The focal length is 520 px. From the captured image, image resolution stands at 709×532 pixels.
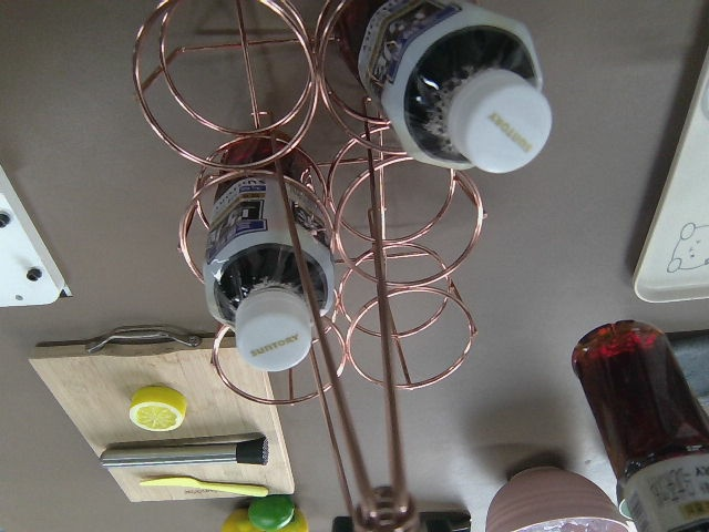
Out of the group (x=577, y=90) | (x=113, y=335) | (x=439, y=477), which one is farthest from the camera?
(x=439, y=477)

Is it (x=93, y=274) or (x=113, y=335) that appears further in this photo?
(x=113, y=335)

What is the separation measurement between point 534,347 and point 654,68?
30.5 cm

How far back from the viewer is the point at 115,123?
379 millimetres

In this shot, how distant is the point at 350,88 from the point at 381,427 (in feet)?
1.45

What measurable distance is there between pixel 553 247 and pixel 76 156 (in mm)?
410

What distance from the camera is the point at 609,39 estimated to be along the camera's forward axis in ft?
1.16

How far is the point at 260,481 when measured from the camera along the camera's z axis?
694 mm

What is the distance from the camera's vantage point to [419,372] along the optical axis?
58.9cm

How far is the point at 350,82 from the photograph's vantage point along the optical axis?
0.37m

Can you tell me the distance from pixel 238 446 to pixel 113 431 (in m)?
0.15

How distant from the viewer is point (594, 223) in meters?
0.46

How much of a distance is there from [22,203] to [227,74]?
0.685 ft

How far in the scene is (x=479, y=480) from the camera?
76.3 centimetres

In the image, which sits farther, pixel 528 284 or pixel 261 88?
pixel 528 284

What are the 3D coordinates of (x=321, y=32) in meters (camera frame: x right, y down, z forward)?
(-0.021, -0.153, 0.334)

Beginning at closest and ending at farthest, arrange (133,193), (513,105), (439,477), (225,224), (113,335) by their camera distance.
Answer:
1. (513,105)
2. (225,224)
3. (133,193)
4. (113,335)
5. (439,477)

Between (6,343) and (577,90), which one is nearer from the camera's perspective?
(577,90)

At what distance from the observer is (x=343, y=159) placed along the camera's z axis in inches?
15.98

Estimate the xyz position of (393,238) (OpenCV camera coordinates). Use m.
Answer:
(0.035, -0.027, 0.461)

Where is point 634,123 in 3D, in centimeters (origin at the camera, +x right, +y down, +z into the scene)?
(21.5, -11.2, 39.6)

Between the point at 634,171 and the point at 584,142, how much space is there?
5.6 cm

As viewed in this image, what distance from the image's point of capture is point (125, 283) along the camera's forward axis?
47.9 centimetres
